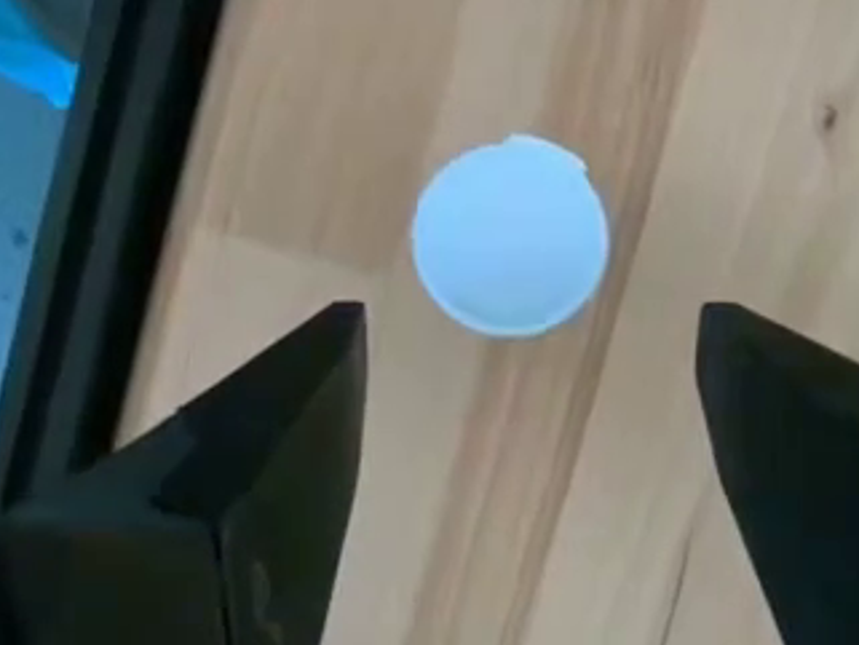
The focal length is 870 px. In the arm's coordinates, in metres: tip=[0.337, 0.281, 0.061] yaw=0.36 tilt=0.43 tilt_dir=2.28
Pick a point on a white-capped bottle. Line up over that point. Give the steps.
White-capped bottle: pixel (515, 239)
Going straight down, the gripper lands at: (542, 342)
Offset right in the image ≈ -0.004 m
Offset up in the image ≈ 0.013 m
Image right, in the arm's axes = (cos(yaw), sin(yaw)) = (cos(0.36), sin(0.36)) = (0.936, 0.352)
Image up, in the arm's axes = (-sin(yaw), cos(yaw)) = (-0.352, 0.936)
Move = offset right × image right + offset up × image up = -0.004 × (0.936, 0.352) + 0.013 × (-0.352, 0.936) = (-0.008, 0.011) m
Target = tip + move = (0.337, 0.281) + (-0.008, 0.011) = (0.329, 0.292) m
Distance to move = √((-0.008)² + 0.011²) = 0.014 m
Already lined up (within 0.02 m)? 0.014 < 0.02, so yes
